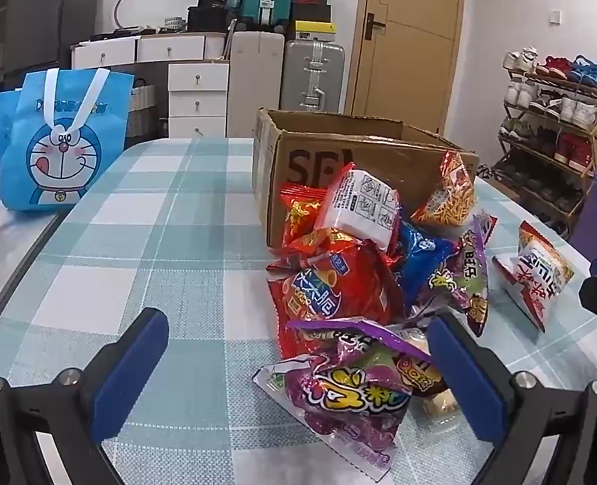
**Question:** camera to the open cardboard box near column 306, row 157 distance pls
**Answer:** The open cardboard box near column 306, row 157 sits about 272 millimetres away.

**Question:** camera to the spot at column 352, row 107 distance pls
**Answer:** The spot at column 352, row 107 sits about 2514 millimetres away.

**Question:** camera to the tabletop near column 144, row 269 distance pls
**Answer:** The tabletop near column 144, row 269 sits about 287 millimetres away.

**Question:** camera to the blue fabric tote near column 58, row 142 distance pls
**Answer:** The blue fabric tote near column 58, row 142 sits about 465 millimetres away.

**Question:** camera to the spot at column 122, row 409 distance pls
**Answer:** The spot at column 122, row 409 sits about 66 millimetres away.

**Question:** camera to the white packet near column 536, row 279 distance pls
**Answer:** The white packet near column 536, row 279 sits about 248 millimetres away.

